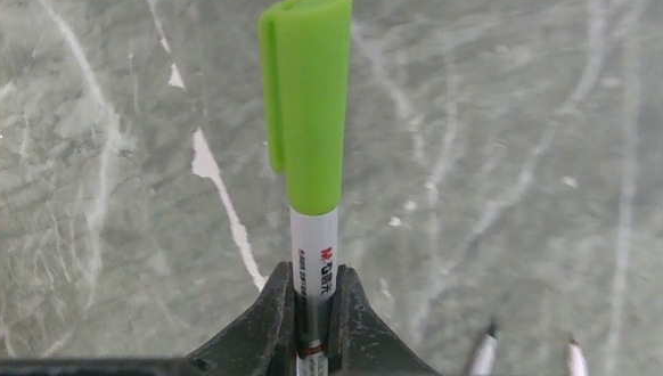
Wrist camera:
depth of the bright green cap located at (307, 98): 0.08 m
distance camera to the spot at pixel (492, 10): 0.24 m
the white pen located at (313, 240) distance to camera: 0.10 m
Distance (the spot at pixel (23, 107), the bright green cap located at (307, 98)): 0.18 m
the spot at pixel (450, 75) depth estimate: 0.24 m
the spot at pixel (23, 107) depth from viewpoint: 0.21 m
